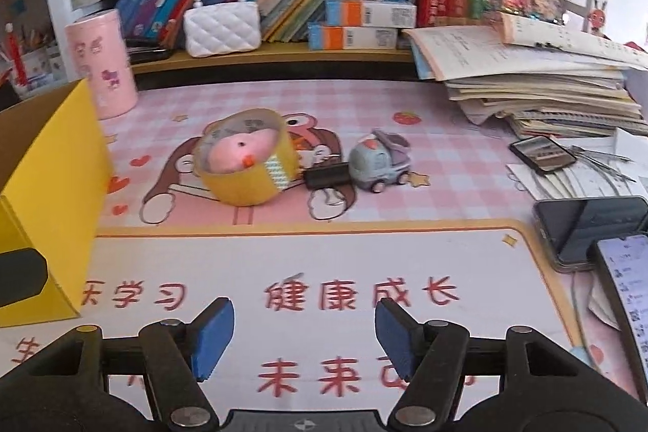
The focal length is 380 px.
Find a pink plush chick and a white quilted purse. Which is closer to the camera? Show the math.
Pink plush chick: pixel (234, 152), depth ~ 31.4 cm
White quilted purse: pixel (226, 28), depth ~ 56.5 cm
Comparison: 31.4 < 56.5
Answer: pink plush chick
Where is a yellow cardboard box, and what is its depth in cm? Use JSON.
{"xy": [38, 159], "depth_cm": 22.8}
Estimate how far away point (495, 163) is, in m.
0.385
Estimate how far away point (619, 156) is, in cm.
35.1
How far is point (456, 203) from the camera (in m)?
0.336
